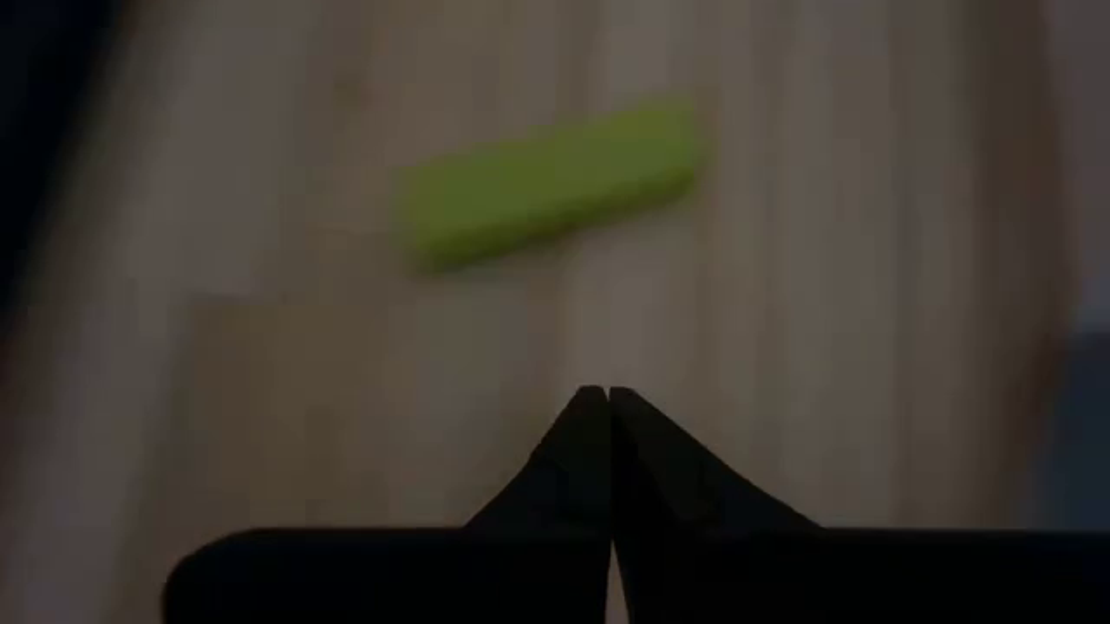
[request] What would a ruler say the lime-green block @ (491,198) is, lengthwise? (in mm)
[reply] Roughly 77 millimetres.
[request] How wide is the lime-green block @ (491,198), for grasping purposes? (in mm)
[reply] Roughly 25 millimetres.
